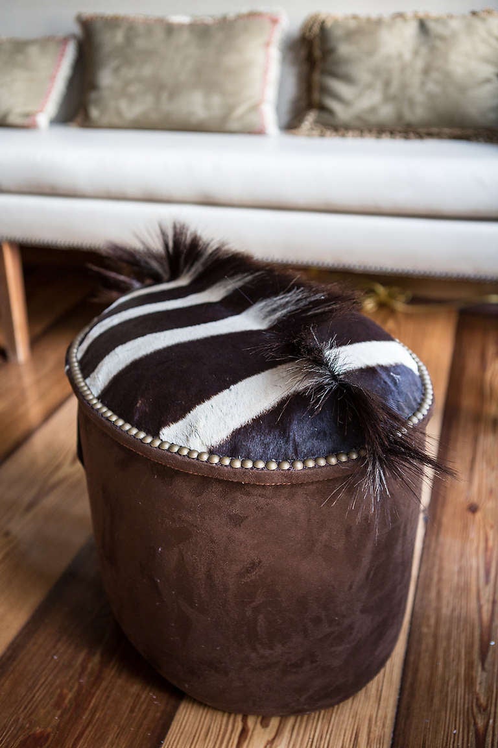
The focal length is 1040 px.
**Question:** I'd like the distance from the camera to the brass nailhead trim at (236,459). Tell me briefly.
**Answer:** Roughly 3.7 feet.

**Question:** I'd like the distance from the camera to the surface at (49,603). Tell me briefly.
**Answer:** Roughly 4.9 feet.

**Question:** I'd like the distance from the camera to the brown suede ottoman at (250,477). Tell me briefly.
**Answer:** Roughly 3.7 feet.

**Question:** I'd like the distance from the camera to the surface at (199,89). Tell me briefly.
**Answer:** Roughly 7.8 feet.

